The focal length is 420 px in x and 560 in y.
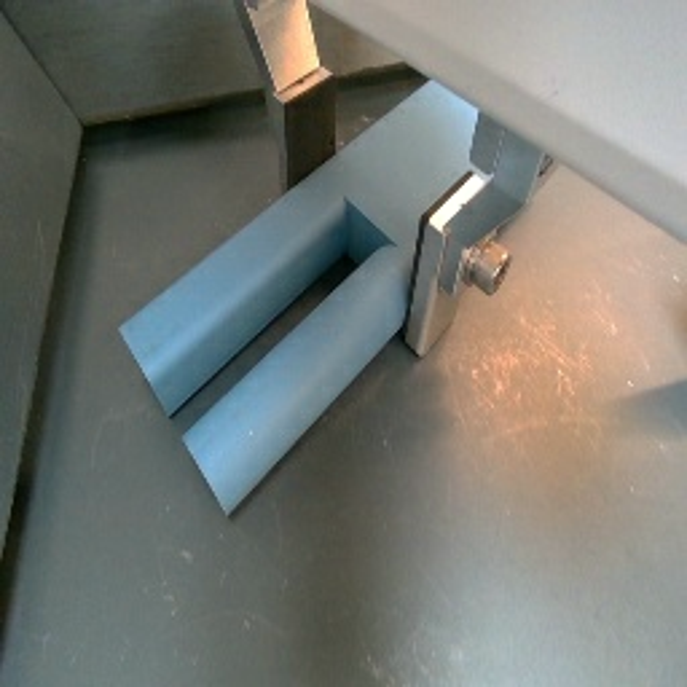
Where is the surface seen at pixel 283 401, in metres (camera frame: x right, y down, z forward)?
(-0.015, 0.012, 0.121)

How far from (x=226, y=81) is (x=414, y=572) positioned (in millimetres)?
168

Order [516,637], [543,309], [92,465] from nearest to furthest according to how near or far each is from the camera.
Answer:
[516,637] → [92,465] → [543,309]

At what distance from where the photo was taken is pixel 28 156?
153 millimetres

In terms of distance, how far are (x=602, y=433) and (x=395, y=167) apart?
9.8 centimetres

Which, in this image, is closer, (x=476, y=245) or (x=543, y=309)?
(x=476, y=245)

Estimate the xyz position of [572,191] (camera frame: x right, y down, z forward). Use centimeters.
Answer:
(9.7, -4.7, 17.0)

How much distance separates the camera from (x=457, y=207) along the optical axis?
0.374ft

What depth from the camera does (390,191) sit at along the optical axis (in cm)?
15.5

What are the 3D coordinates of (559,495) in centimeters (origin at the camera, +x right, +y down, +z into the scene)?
(6.2, 3.1, 11.6)

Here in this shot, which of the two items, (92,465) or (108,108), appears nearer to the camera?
(92,465)

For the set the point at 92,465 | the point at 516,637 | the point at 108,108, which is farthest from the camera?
the point at 108,108

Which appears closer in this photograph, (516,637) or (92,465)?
(516,637)

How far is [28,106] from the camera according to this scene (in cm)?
16.2

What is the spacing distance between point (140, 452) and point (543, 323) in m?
0.133

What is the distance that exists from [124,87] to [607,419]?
208 millimetres

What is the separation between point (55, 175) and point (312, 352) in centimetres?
11.8

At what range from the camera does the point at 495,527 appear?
0.369 ft

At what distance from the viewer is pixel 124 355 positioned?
0.455ft

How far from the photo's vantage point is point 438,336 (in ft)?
0.451

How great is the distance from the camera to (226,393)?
0.136 metres

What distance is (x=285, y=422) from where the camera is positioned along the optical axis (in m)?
0.122
